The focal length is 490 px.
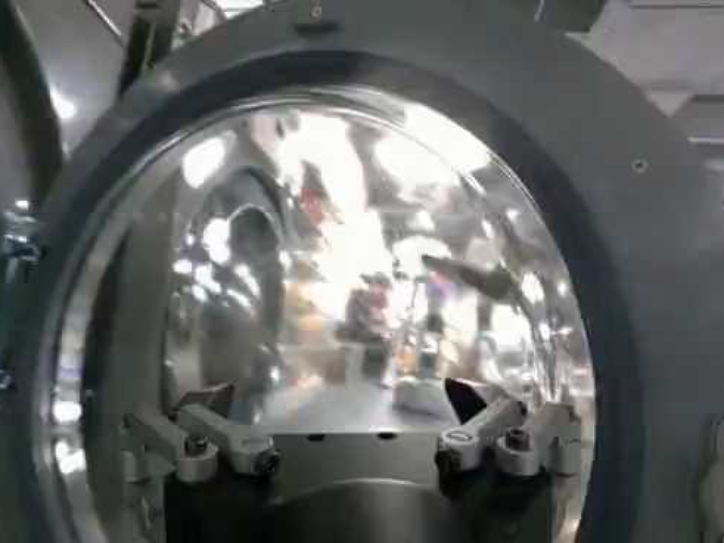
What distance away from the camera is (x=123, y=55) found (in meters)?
0.54

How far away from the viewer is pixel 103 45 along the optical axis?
0.51m

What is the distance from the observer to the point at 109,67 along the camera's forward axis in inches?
20.33

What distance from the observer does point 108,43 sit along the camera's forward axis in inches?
20.15

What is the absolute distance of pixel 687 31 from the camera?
13.315ft

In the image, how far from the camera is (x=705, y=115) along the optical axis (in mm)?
5822

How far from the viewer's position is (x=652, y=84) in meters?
4.87

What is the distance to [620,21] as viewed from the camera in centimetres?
404.4

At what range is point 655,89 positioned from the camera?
492.5 centimetres
